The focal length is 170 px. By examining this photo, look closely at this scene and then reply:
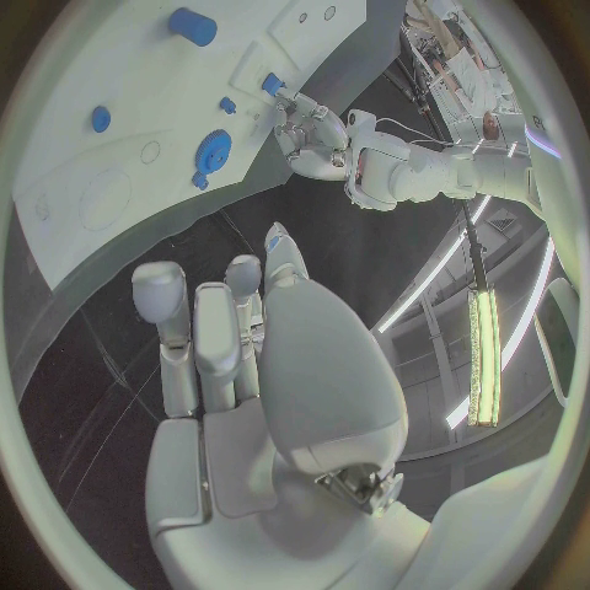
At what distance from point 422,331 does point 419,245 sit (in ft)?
7.325

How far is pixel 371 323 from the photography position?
4.075ft

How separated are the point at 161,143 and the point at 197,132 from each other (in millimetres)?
50

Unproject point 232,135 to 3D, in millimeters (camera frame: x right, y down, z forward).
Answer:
(-91, -205, 211)

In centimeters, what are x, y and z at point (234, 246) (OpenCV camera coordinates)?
(-31.5, -21.9, 90.2)

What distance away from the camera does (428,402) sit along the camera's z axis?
1.802 metres

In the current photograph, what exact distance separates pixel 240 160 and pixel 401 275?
3.781ft

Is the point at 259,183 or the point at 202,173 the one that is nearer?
the point at 202,173

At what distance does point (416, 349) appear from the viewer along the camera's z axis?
2347 millimetres

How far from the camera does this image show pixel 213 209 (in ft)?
1.147

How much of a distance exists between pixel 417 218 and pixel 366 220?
1.124 ft

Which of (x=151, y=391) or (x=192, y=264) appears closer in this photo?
(x=151, y=391)

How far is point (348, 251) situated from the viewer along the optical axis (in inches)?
39.85

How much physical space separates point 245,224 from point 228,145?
752 millimetres

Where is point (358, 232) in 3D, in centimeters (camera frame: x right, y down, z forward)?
(42.7, -30.4, 94.7)

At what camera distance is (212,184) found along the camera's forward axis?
27.4 cm

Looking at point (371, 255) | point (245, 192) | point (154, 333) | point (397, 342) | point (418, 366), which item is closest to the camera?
point (245, 192)

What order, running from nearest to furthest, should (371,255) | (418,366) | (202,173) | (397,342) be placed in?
(202,173)
(371,255)
(418,366)
(397,342)

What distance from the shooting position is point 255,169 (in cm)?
37.7

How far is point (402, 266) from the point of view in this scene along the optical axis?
0.976 metres

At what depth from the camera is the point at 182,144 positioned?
0.479 feet

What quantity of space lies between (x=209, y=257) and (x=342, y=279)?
85.3 cm

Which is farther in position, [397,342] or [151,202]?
[397,342]
